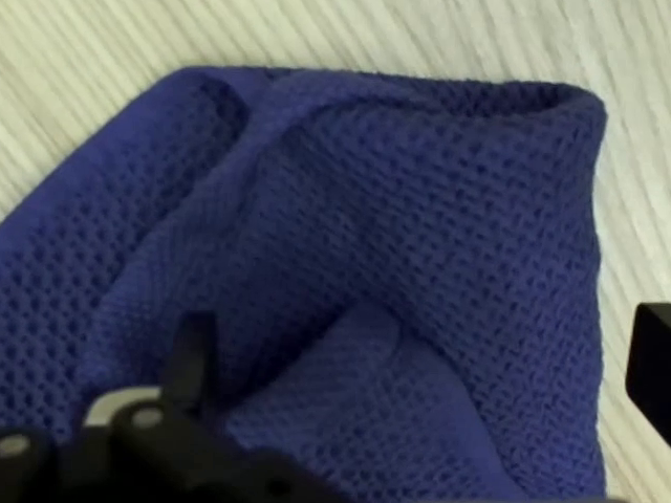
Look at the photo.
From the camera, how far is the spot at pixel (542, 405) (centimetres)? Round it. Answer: It's about 21cm away.
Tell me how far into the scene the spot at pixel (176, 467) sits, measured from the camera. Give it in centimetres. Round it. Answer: I'd say 10cm.
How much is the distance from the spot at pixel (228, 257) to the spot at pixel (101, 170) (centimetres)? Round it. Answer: It comes to 4cm.
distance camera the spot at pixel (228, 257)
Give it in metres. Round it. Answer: Maybe 0.20m.
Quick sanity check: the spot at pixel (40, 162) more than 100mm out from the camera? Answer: Yes.
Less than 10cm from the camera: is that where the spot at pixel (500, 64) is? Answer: No.
